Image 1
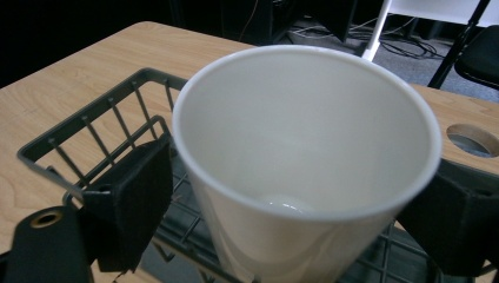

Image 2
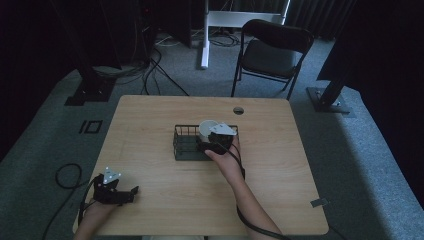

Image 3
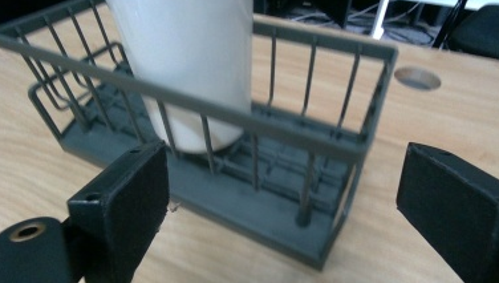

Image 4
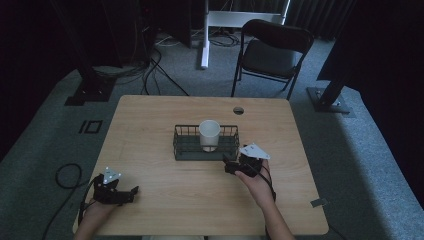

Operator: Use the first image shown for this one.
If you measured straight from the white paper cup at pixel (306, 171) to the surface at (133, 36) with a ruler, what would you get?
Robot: Approximately 0.453 meters.
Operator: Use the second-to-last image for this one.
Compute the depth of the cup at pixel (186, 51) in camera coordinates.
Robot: Roughly 0.130 meters from the viewpoint.
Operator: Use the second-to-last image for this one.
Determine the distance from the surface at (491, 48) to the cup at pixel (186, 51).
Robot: It comes to 0.916 meters.
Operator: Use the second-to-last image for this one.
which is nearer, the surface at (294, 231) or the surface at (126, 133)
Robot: The surface at (294, 231) is closest.
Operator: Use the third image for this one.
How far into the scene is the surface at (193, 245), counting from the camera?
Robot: Depth: 0.188 meters.
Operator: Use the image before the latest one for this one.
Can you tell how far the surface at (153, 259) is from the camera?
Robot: The surface at (153, 259) sits about 0.182 meters away.
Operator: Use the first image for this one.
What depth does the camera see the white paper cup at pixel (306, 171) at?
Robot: 0.127 meters.
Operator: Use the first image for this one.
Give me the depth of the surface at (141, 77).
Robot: Around 0.176 meters.
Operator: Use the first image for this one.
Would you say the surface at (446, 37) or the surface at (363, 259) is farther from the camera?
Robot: My answer is the surface at (446, 37).
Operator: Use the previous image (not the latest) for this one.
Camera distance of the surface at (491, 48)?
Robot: About 0.735 meters from the camera.
